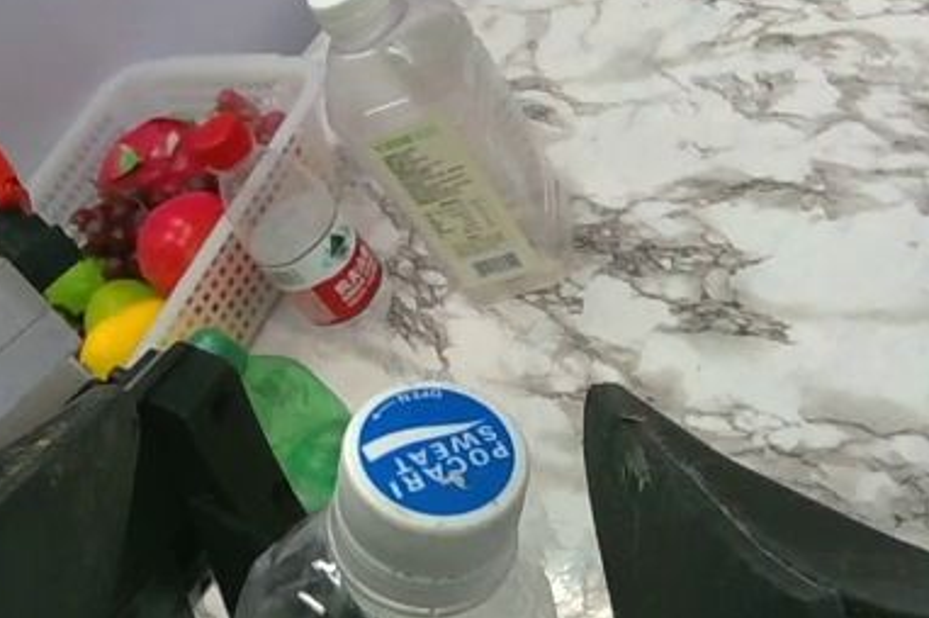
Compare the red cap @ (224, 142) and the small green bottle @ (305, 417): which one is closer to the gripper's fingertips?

small green bottle

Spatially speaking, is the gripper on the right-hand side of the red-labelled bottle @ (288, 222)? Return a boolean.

True

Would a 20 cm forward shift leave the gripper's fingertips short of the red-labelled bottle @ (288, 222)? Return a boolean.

True

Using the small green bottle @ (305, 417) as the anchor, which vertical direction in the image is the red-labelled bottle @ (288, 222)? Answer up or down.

up

